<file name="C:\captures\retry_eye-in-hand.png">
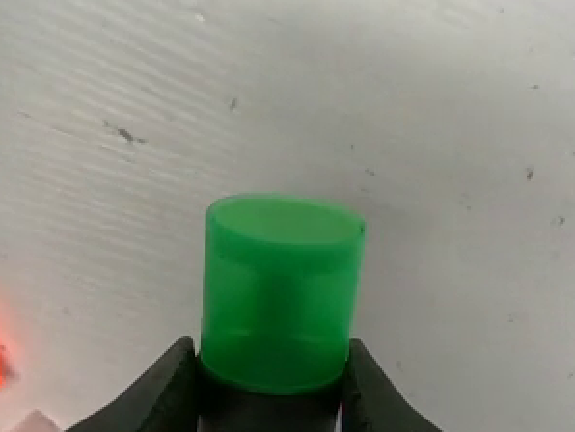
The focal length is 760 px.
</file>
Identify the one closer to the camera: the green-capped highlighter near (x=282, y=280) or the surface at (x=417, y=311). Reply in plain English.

Pretty sure it's the green-capped highlighter near (x=282, y=280).

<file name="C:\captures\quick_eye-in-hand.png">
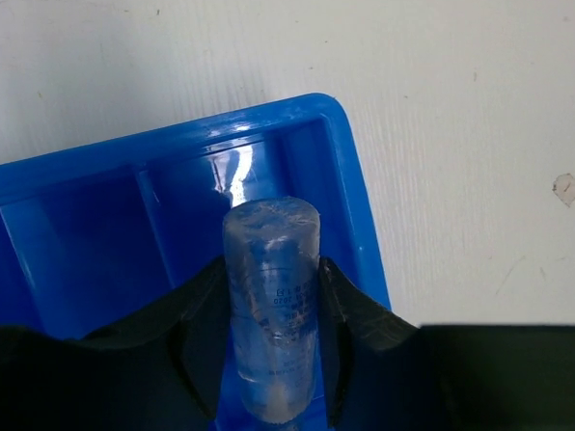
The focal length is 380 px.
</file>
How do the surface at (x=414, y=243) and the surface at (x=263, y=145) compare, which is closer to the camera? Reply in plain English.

The surface at (x=263, y=145) is closer to the camera.

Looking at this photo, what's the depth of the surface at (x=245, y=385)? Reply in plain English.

Its depth is about 5.6 inches.

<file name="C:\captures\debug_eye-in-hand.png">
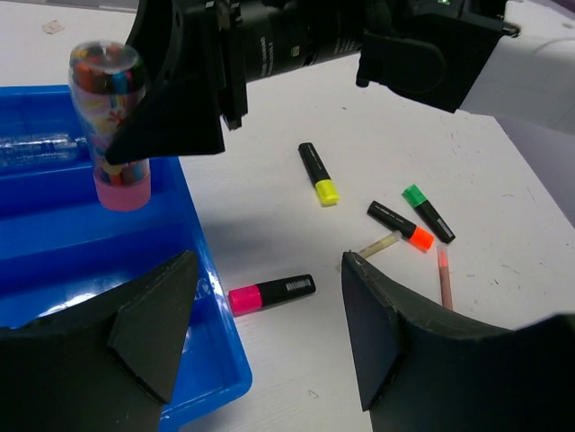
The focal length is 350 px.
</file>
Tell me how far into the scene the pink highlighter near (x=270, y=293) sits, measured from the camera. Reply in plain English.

That's 15.8 inches.

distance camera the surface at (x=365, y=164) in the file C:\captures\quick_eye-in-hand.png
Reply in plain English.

Roughly 10.1 inches from the viewpoint.

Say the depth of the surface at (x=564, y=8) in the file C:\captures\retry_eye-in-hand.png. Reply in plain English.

That's 7.6 inches.

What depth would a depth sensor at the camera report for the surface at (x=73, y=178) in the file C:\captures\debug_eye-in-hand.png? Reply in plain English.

Roughly 14.3 inches.

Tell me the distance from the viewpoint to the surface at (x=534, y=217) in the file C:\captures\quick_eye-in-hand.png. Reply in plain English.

I'd say 11.8 inches.

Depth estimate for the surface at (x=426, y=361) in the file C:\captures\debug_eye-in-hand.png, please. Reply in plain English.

2.4 inches or so.

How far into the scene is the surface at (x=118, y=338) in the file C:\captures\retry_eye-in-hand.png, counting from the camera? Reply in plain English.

Maybe 8.9 inches.

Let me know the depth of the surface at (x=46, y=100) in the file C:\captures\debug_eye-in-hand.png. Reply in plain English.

Roughly 14.3 inches.

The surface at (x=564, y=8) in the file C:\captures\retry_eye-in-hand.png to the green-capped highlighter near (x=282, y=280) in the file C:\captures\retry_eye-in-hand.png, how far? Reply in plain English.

Roughly 4.6 inches in a straight line.

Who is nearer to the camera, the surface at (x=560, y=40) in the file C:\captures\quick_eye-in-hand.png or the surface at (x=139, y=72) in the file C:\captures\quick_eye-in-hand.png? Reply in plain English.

The surface at (x=139, y=72) in the file C:\captures\quick_eye-in-hand.png is the nearer one.

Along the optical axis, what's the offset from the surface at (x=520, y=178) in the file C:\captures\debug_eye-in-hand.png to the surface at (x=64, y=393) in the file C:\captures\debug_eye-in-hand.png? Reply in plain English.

Just about -24.6 inches.

